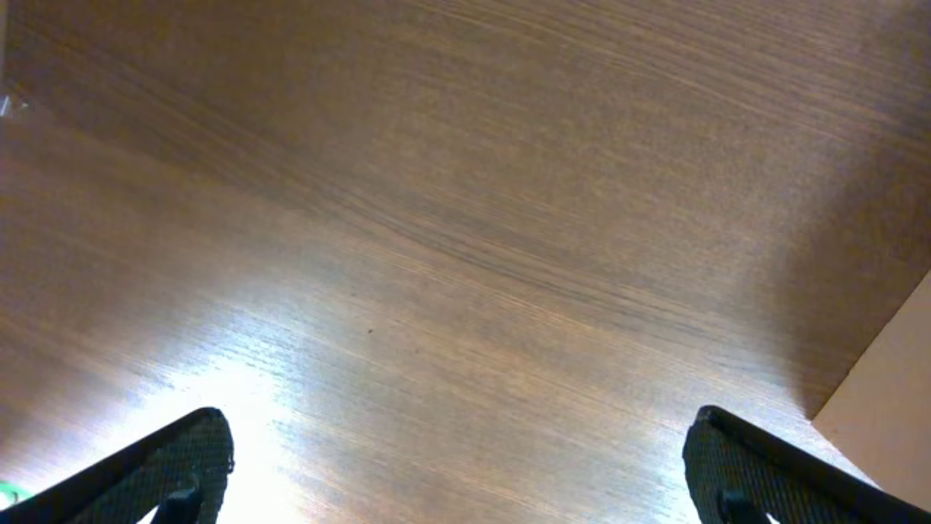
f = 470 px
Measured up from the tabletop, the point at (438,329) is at 0.0 centimeters.
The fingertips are 26.5 centimeters off the tabletop.
